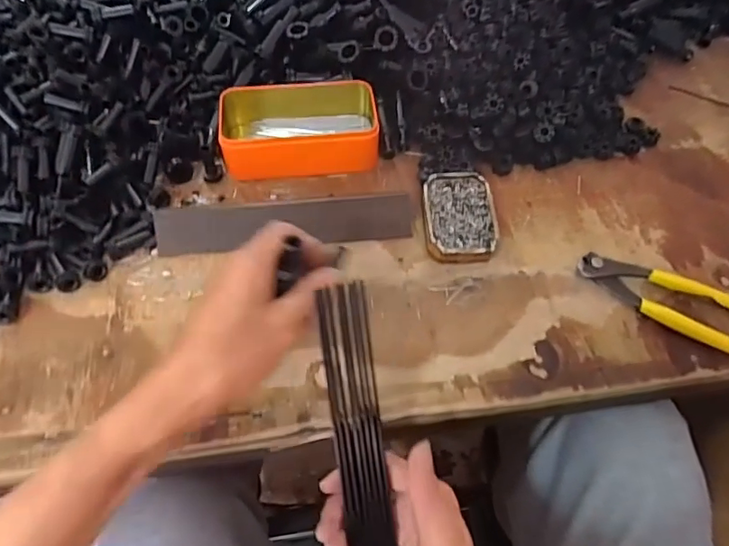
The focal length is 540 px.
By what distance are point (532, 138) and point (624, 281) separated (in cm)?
15.6

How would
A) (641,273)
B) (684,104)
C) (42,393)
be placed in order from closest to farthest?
(42,393) < (641,273) < (684,104)

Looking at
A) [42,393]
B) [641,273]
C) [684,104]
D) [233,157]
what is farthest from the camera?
[684,104]

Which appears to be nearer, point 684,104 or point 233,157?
point 233,157

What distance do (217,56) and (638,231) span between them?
0.437 m

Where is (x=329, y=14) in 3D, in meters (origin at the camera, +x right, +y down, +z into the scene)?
(-0.034, -0.259, 0.546)

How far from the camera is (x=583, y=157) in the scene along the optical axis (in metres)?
0.527

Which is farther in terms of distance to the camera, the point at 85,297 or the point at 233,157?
the point at 233,157

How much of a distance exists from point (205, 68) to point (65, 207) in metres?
0.195

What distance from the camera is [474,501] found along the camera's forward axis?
1.039m

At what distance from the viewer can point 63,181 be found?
1.540 feet

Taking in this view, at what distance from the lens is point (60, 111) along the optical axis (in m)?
0.490

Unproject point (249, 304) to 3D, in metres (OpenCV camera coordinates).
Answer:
(-0.062, 0.017, 0.298)

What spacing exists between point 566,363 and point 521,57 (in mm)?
299

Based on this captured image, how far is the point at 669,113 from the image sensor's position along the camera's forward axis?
55.5 centimetres

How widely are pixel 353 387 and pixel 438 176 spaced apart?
241mm

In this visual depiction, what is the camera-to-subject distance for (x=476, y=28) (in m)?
0.550

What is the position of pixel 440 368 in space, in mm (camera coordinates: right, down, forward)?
(59, 74, 418)

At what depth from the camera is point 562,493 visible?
0.454 metres

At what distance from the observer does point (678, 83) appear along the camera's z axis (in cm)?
57.6

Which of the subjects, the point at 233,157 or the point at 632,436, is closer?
the point at 632,436

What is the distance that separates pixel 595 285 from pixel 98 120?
18.08 inches

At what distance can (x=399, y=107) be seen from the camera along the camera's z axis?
1.784ft
